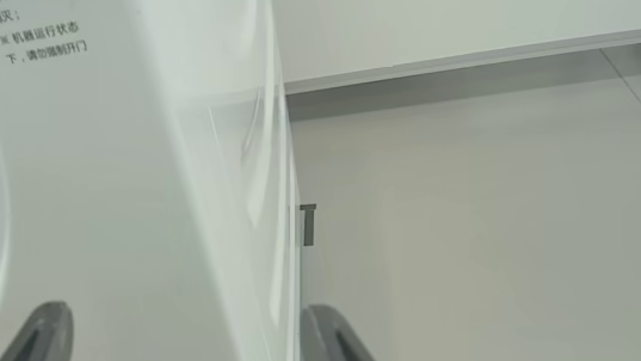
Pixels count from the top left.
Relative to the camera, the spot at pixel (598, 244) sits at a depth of 66.6 cm.
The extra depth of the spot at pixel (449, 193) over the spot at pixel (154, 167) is 54.8 cm.
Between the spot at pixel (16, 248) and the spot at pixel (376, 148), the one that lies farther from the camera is the spot at pixel (376, 148).
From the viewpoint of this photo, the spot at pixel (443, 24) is 80.3 cm away.
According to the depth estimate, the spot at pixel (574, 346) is 57.1 cm from the camera.
